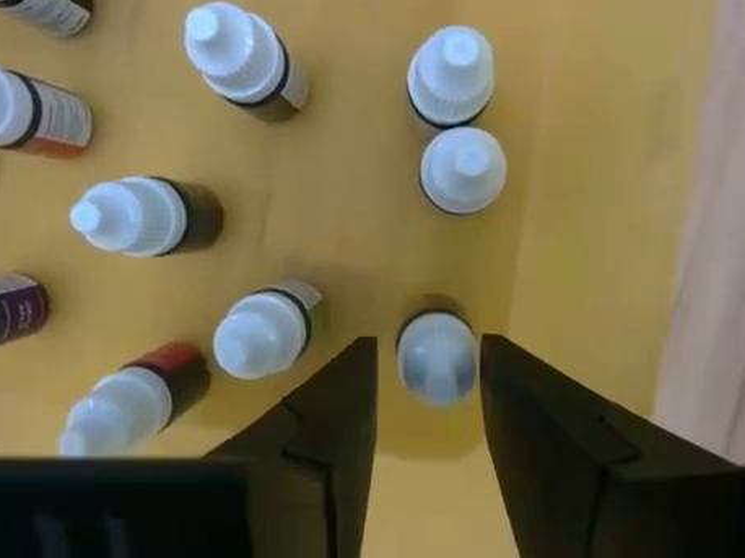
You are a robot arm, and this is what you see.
Jaw opening for the small bottle @ [238, 52]?
A. 0.8 centimetres
B. 1.8 centimetres
Answer: B
Find the distance between the small bottle @ [238, 52] and the camera.
A. 16.5 centimetres
B. 10.6 centimetres
C. 6.8 centimetres
Answer: B
